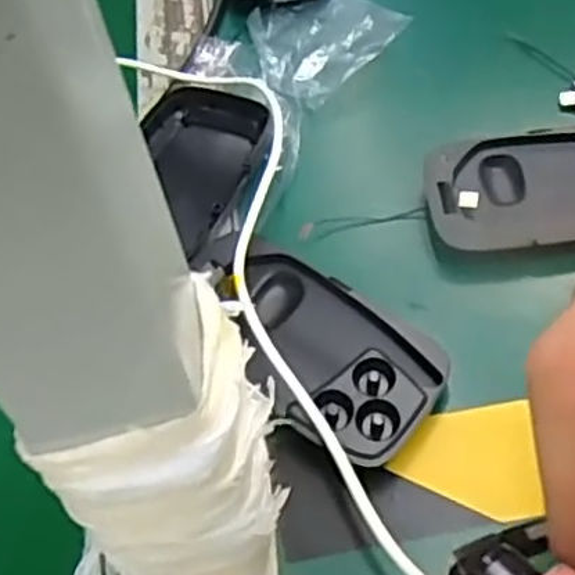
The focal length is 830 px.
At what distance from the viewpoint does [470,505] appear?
0.278 metres

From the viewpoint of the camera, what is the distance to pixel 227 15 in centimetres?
42.6

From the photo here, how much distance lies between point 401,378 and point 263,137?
0.136 metres

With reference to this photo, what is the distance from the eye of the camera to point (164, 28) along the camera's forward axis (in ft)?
1.437

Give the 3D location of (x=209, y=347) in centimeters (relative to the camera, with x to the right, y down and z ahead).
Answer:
(-1.8, 1.3, 19.5)

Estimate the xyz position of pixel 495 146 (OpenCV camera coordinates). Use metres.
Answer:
(0.089, -0.060, 0.347)

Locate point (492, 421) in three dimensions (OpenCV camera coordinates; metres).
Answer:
(0.070, 0.045, 0.290)

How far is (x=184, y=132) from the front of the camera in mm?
383

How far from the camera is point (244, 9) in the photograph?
0.424 meters

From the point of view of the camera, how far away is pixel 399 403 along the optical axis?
0.286m

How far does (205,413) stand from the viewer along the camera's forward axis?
0.618 feet

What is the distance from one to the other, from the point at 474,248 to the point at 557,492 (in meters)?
0.175

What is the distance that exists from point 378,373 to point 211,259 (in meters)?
0.081

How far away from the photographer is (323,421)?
281 millimetres

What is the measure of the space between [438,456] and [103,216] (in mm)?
189

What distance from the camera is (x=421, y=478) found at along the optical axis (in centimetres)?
28.5
